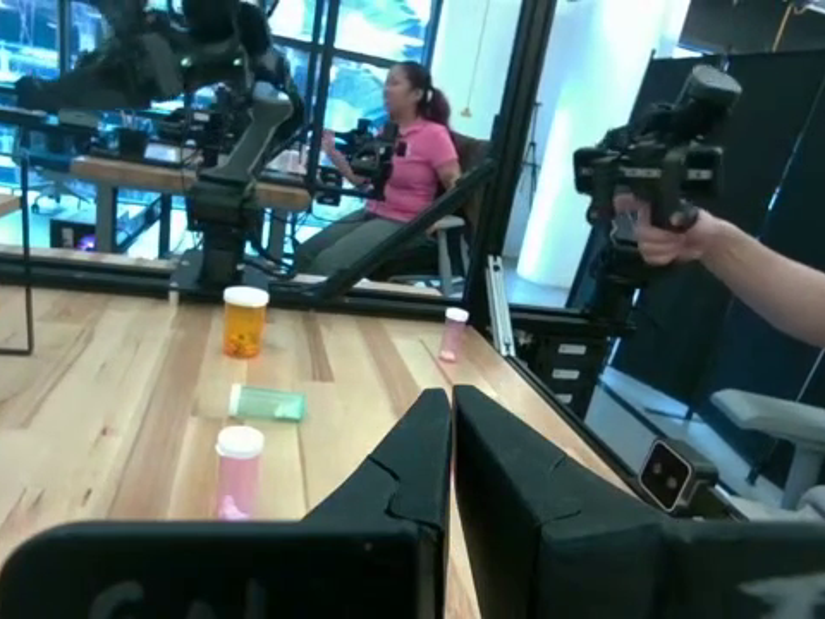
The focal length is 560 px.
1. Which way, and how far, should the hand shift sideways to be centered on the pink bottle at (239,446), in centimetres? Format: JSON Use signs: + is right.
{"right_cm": -10.4}
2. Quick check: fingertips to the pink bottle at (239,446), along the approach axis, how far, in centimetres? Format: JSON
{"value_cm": 18.7}
